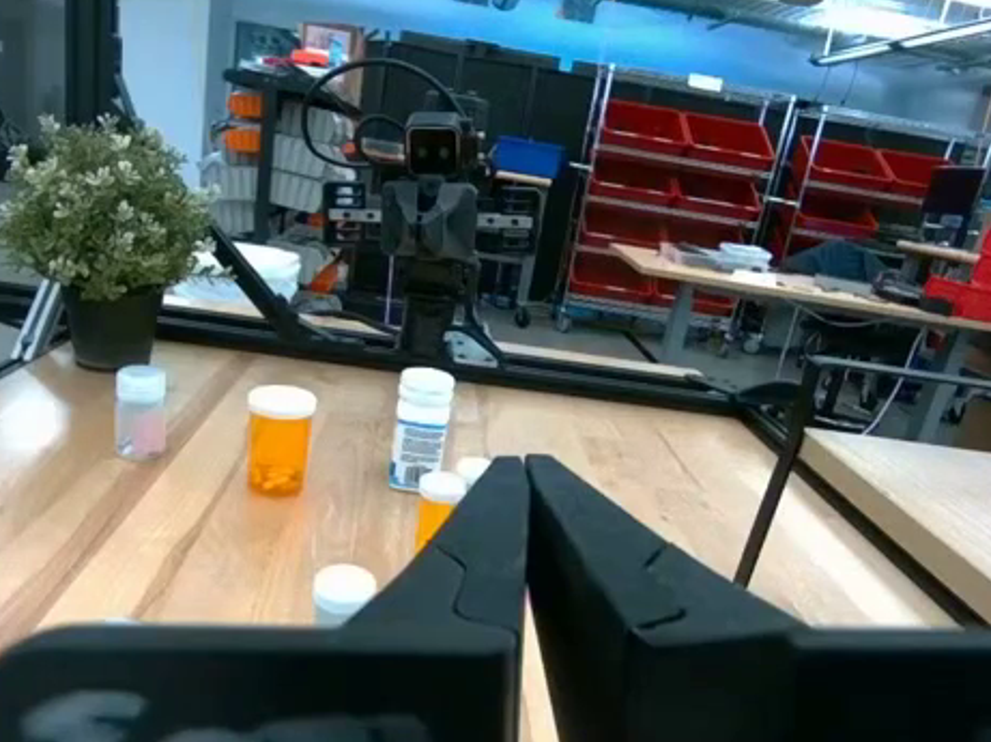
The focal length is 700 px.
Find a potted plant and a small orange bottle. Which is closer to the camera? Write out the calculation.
Potted plant: pixel (102, 220), depth ≈ 54.5 cm
Small orange bottle: pixel (280, 403), depth ≈ 46.3 cm
Depths: 46.3 < 54.5
Closer to the camera: small orange bottle
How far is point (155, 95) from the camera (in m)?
4.219
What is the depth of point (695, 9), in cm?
441.2
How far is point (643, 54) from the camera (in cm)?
446.8
